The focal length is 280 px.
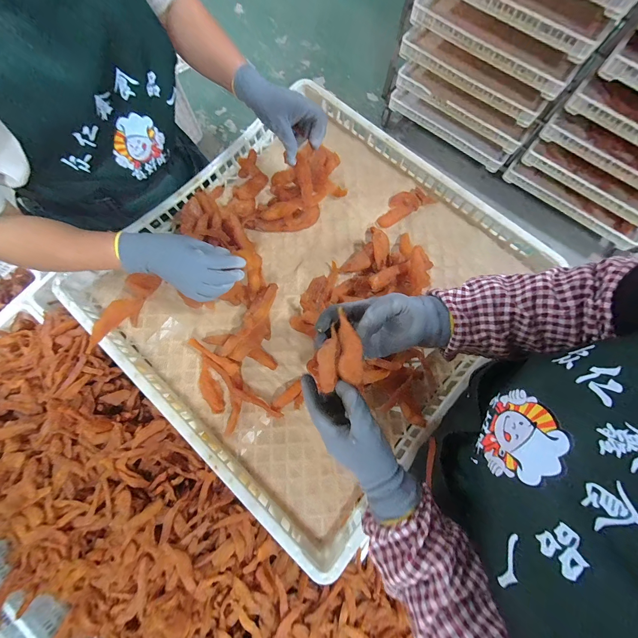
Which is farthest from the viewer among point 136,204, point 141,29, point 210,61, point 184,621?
point 184,621

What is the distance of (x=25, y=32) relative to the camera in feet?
0.91

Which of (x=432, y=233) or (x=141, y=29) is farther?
(x=432, y=233)

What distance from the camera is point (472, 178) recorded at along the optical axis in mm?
1419

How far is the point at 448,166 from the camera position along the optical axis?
144.3 centimetres

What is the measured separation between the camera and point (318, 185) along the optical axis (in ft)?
1.77

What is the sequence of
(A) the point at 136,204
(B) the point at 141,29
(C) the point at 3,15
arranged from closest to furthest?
(C) the point at 3,15
(B) the point at 141,29
(A) the point at 136,204

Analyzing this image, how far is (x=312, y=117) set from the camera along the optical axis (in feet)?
1.51

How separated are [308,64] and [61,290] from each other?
1.67m

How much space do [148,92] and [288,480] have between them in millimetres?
621

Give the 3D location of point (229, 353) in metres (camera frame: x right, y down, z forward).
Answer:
(-0.158, 0.061, 0.487)

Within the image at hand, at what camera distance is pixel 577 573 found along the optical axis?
17.6 cm

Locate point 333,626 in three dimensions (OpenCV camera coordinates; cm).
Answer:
(4.0, 83.0, 74.5)

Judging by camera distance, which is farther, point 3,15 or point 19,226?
point 19,226

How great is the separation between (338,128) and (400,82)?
2.931 ft

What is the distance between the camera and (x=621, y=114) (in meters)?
0.80

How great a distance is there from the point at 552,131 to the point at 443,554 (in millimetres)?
1313

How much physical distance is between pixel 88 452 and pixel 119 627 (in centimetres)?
60.2

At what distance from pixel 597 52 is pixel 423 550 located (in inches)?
49.42

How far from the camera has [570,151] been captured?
3.156 ft

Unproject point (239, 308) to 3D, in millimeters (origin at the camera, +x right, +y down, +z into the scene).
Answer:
(-154, -20, 531)

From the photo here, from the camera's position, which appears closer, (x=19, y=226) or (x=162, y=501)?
(x=19, y=226)

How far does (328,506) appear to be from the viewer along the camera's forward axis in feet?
1.41
